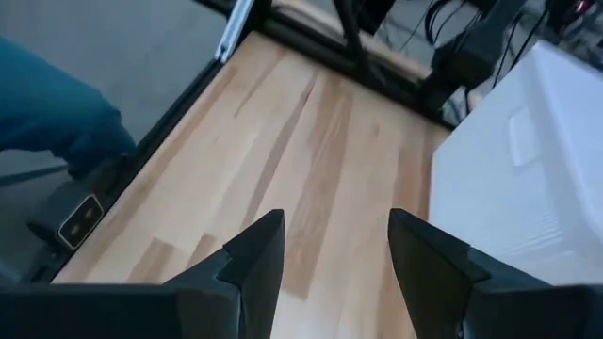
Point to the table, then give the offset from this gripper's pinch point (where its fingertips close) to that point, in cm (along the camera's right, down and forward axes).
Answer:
(311, 141), offset (-0.1, -6.3, 35.7)

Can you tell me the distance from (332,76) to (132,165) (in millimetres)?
371

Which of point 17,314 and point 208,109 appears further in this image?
point 208,109

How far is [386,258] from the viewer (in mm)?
403

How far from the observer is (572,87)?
40.6 cm

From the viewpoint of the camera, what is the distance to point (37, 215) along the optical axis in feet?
0.815

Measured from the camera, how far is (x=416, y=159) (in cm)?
52.6

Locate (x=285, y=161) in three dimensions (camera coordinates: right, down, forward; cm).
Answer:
(-2.8, -1.4, 42.9)

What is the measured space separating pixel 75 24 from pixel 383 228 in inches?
69.23

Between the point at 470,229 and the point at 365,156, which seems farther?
the point at 365,156

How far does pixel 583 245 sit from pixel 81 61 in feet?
5.678

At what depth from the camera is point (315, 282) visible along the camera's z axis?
35.3cm

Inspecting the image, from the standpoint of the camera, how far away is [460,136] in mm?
474

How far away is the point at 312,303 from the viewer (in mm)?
339

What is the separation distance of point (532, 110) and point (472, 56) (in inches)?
7.31

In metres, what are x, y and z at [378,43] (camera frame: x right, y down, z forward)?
(0.162, -0.282, 0.674)

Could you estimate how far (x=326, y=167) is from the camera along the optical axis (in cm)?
44.9

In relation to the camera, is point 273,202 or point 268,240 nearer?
point 268,240
